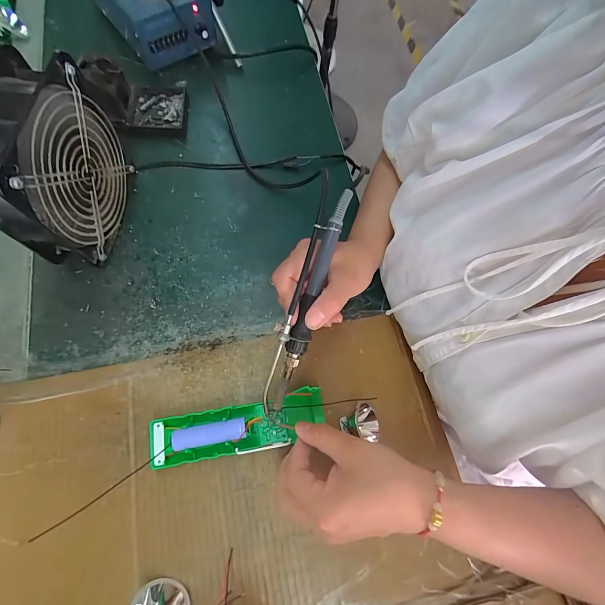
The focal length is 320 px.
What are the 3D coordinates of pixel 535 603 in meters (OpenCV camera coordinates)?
(0.189, 0.244, 0.257)

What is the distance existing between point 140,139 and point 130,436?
34.3cm

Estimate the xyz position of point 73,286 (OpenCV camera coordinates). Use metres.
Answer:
(-0.248, -0.018, 0.343)

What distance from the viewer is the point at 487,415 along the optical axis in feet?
0.780

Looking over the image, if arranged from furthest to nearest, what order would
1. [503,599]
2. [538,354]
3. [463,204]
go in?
[503,599] > [463,204] > [538,354]

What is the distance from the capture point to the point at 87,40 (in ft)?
1.345

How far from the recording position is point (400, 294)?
1.001 ft

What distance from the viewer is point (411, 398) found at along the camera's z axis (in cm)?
31.8

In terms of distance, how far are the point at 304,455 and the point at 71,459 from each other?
0.215m

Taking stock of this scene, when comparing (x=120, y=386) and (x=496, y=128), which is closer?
(x=496, y=128)

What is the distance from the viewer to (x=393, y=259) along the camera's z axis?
306 millimetres

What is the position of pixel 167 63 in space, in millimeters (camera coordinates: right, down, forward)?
(-175, -311, 412)

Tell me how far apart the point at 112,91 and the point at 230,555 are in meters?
0.484

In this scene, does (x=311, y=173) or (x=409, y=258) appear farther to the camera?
(x=311, y=173)

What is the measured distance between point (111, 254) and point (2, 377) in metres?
0.154

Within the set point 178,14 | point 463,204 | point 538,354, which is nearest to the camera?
point 538,354

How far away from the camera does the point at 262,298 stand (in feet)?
1.192

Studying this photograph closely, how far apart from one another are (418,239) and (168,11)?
0.376 meters

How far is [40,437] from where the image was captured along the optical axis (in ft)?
0.956

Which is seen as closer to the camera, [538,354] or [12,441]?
[538,354]

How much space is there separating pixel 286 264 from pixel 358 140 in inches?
40.38

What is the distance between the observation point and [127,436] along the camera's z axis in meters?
0.300

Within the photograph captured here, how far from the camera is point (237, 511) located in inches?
11.41
